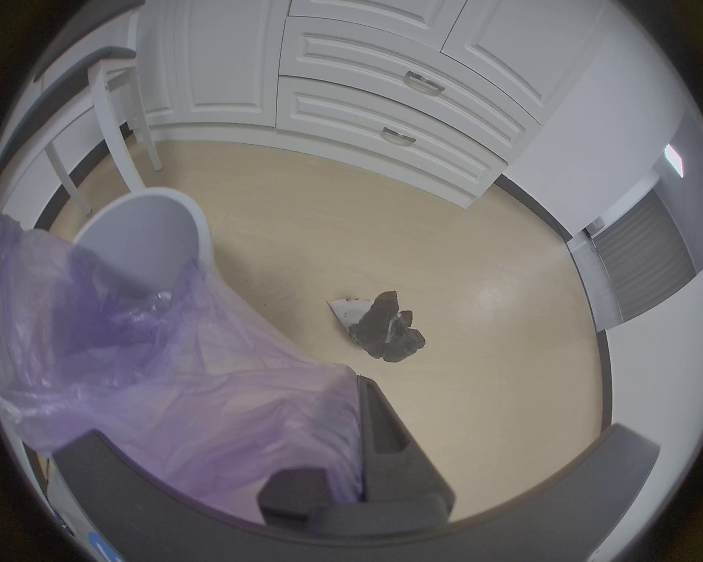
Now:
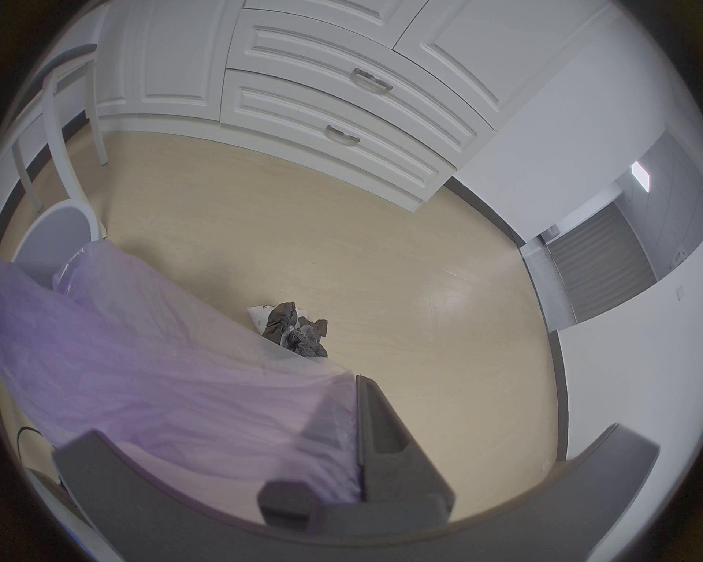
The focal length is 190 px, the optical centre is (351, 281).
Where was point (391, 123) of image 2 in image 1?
[445, 123]
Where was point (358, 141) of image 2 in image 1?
[414, 141]
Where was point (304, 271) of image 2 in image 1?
[377, 267]
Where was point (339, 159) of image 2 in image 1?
[395, 159]
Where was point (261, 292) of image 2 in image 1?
[340, 287]
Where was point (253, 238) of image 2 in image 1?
[326, 235]
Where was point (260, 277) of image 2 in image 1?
[337, 272]
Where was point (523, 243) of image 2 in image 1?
[570, 237]
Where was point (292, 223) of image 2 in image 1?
[359, 221]
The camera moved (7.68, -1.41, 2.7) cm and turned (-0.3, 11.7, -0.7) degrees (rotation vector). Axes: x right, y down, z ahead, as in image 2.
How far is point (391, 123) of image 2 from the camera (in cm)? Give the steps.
Match in image 1: (445, 123)
Lens distortion: too large to triangulate
Depth ~ 44.7 cm
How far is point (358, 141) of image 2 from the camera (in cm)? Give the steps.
Match in image 1: (414, 141)
Lens distortion: too large to triangulate
Depth ~ 50.3 cm
